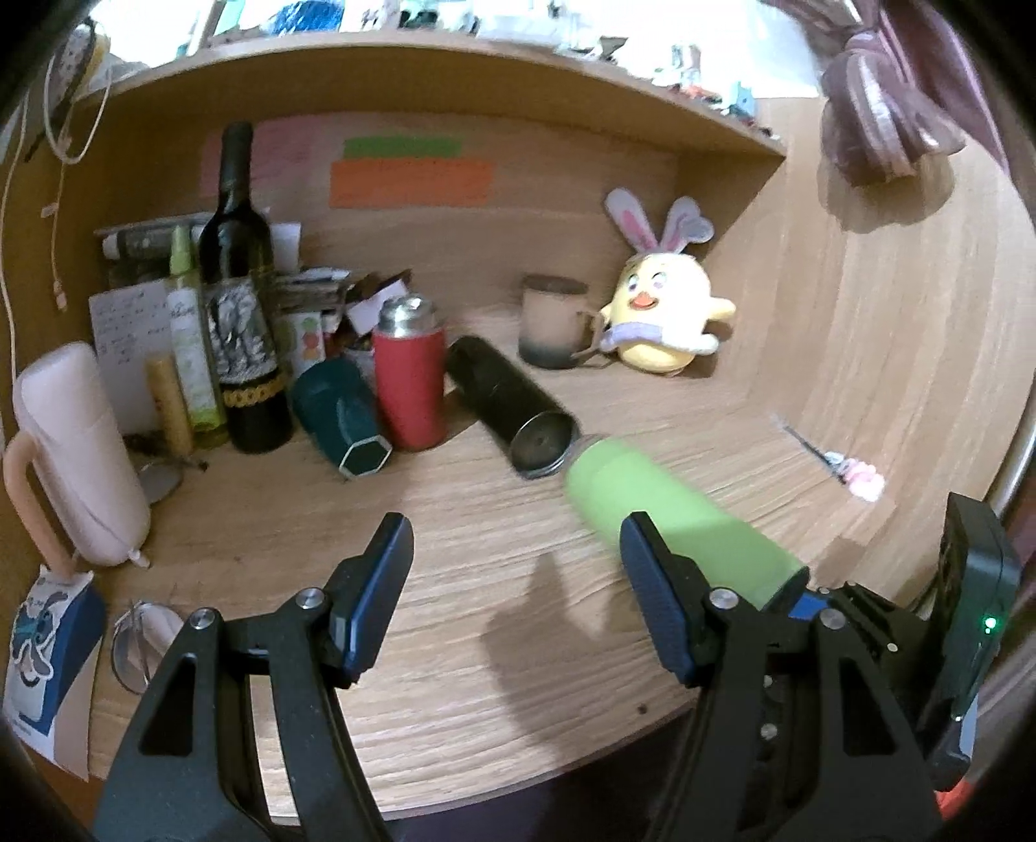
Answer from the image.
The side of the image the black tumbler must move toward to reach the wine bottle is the left.
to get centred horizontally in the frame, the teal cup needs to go right.
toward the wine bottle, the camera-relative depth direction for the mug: closer
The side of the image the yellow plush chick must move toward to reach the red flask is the left.
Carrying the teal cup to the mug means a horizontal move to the right in the frame.
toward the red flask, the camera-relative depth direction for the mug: closer
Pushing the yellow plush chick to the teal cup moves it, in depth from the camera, closer
